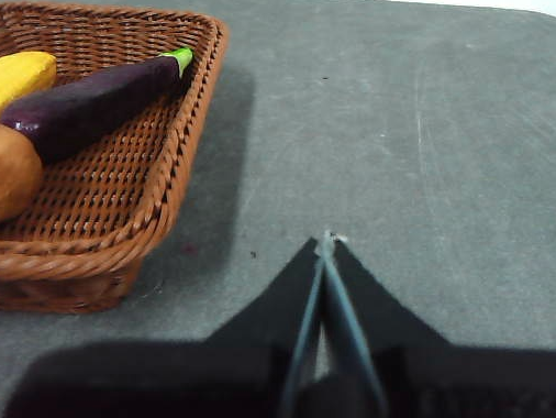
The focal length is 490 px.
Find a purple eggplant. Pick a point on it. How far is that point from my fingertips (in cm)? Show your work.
Where the fingertips would meet: pixel (329, 248), depth ~ 13.4 cm
Purple eggplant: pixel (89, 105), depth ~ 31.2 cm
Ahead = object depth - fingertip depth = 31.2 - 13.4 = 17.8 cm
Right of the fingertips ~ -15.0 cm
Down from the fingertips ~ -5.6 cm
Total distance = sqrt(ahead**2 + right**2 + down**2) = sqrt(17.8**2 + (-15.0)**2 + (-5.6)**2) = 23.9 cm
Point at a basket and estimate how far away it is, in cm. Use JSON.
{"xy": [178, 144], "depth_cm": 27.3}
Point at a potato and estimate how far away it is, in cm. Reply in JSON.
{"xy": [0, 175], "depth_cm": 23.5}
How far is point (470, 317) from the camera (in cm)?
26.3
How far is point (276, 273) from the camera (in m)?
0.273
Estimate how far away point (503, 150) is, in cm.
40.7
